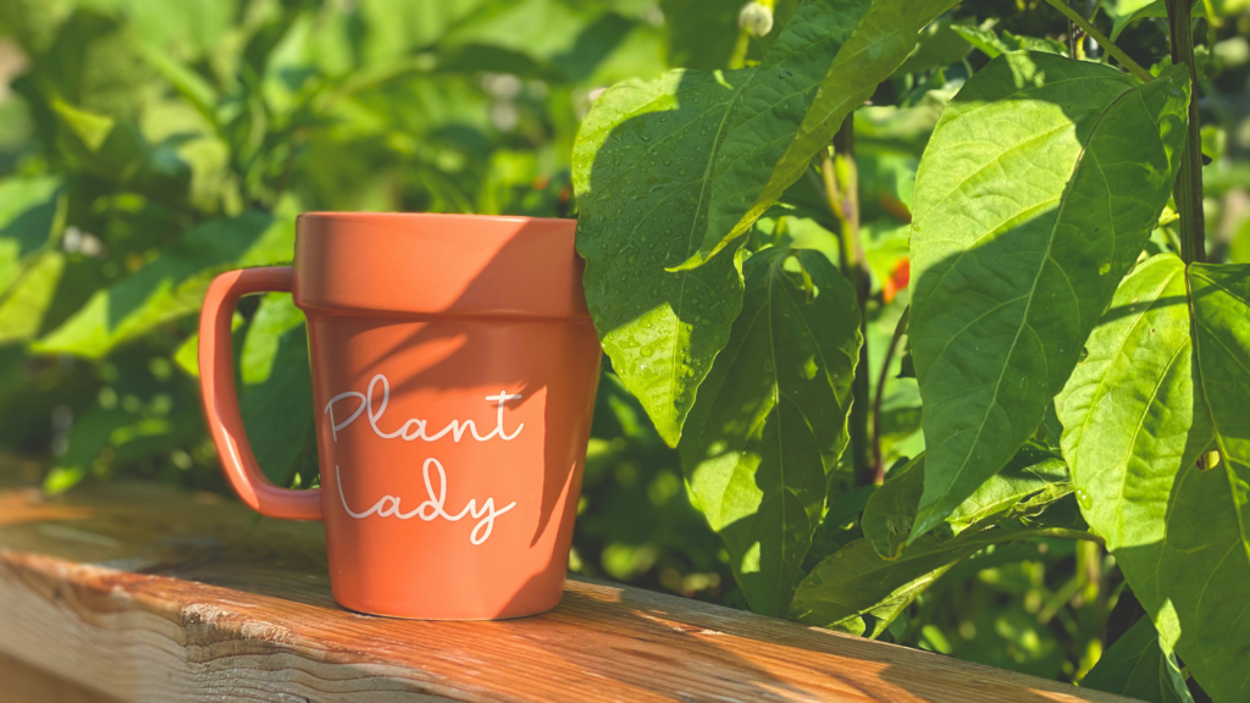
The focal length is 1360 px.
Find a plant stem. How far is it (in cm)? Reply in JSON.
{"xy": [857, 278], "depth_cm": 47.3}
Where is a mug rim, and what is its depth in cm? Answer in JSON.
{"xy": [420, 215], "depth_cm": 37.8}
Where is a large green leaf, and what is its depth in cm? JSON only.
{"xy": [1027, 248], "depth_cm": 33.3}
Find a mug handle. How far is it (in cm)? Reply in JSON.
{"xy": [230, 399], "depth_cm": 42.6}
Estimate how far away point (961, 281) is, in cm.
33.2
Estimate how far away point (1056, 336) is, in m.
0.324
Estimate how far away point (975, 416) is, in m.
0.319
